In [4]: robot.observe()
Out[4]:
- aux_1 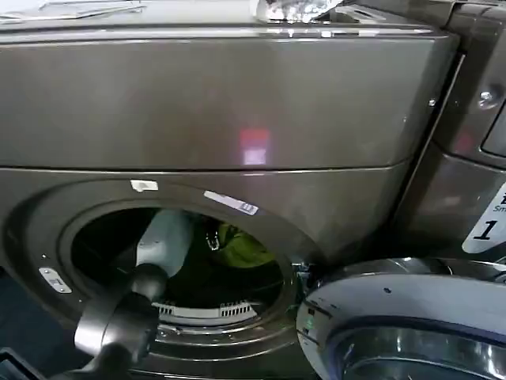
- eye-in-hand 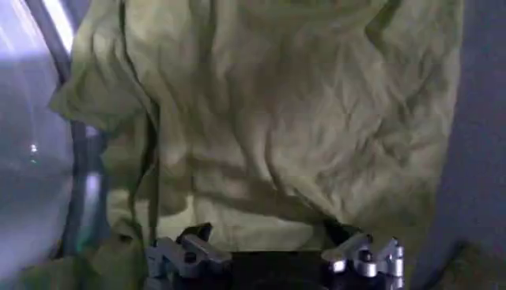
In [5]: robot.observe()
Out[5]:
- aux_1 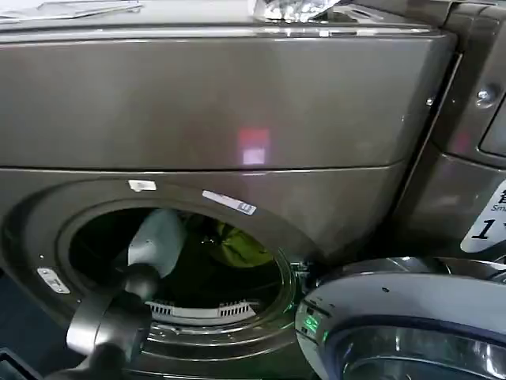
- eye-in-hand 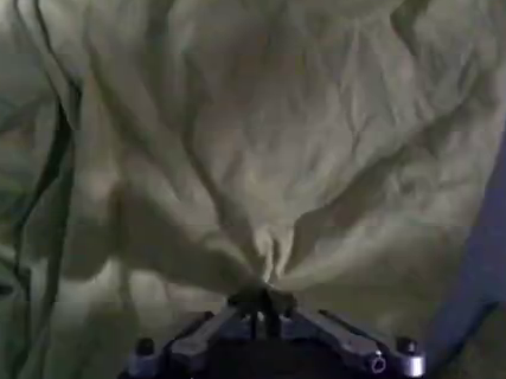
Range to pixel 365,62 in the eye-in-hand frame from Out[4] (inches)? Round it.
Around 7 in.
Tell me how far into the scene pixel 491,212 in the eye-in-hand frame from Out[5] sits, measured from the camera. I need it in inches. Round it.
8 in, roughly.
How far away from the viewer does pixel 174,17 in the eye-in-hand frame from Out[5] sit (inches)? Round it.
That's 7 in.
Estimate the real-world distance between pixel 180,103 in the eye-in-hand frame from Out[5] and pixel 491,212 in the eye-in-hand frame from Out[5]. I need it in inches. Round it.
About 7 in.
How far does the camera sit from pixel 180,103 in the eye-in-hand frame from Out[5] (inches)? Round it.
Looks like 7 in.
